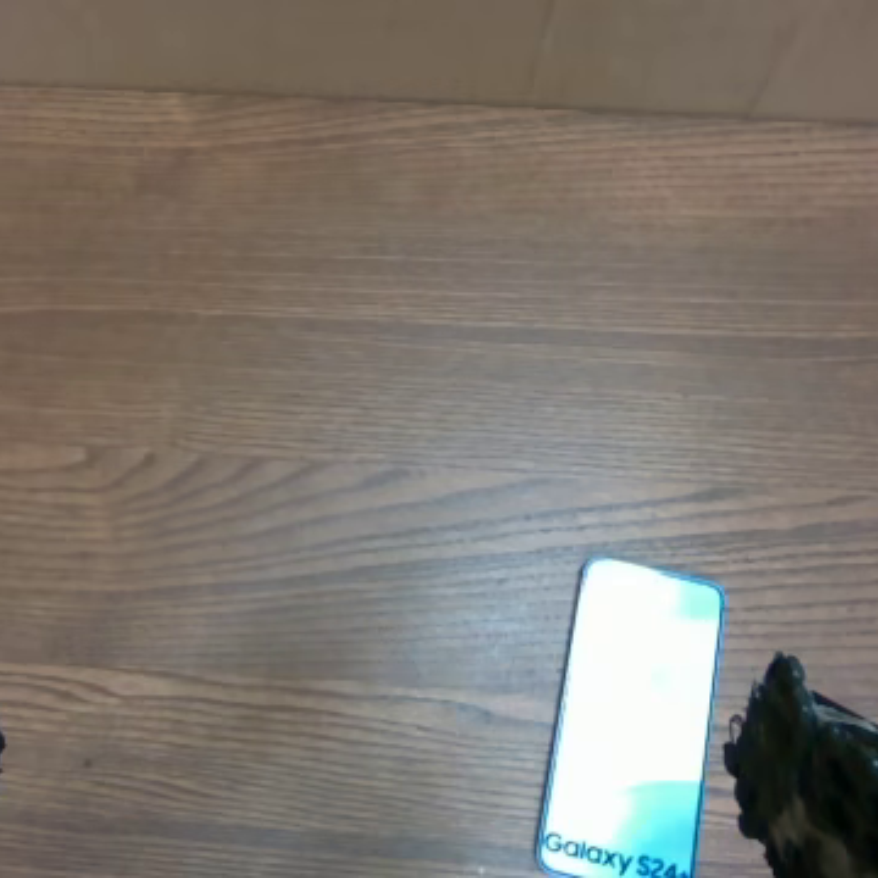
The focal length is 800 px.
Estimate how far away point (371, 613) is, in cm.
42.8
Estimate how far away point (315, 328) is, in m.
0.480
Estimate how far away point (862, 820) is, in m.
0.075
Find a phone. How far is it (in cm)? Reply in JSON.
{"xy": [630, 747], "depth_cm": 40.0}
